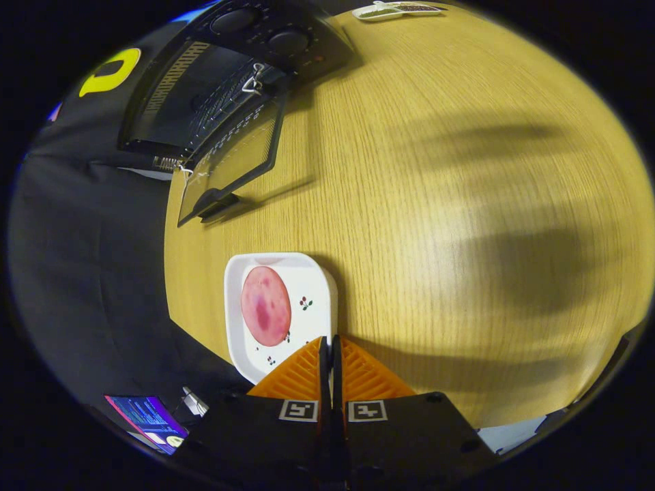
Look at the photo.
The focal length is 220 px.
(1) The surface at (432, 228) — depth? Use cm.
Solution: I'd estimate 11.7 cm.
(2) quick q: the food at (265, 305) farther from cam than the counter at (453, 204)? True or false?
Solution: True
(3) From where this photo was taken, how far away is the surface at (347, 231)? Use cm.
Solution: It's about 15.4 cm away.
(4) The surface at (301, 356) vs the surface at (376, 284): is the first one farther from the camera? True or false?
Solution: False
